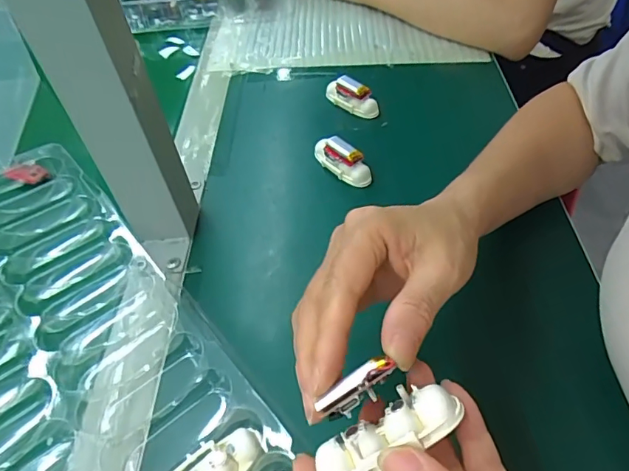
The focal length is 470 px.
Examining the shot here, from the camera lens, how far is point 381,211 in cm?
22.9

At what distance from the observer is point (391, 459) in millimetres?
175

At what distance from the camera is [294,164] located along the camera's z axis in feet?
1.429

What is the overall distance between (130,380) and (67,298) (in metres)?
0.088

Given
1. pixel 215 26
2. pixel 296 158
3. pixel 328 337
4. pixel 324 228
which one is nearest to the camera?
pixel 328 337

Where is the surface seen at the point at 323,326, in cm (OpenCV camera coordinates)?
(0.5, 3.8, 20.1)

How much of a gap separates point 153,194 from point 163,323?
9.2 cm

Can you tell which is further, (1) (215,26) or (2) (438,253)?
(1) (215,26)

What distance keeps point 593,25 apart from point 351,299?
734 millimetres

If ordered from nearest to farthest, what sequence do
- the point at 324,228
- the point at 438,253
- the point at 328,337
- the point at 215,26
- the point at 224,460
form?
the point at 328,337, the point at 438,253, the point at 224,460, the point at 324,228, the point at 215,26

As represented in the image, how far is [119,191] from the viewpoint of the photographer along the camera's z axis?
0.349 metres

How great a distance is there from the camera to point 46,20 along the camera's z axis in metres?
0.250

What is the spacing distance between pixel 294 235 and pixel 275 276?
4.0 cm

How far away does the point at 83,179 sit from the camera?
39.2cm

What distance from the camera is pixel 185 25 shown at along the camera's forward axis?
61.9cm

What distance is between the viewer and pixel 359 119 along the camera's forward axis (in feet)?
1.525

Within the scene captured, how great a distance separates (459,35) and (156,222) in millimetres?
392

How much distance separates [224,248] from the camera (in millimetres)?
375

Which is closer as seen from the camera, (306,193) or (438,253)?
(438,253)

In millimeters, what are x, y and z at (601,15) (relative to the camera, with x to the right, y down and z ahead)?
(443, -342, 678)

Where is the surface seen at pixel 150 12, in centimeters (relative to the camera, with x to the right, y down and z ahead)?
(-20.3, -28.0, 61.2)

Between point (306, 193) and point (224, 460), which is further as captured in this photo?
point (306, 193)

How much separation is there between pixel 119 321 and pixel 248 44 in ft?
1.201
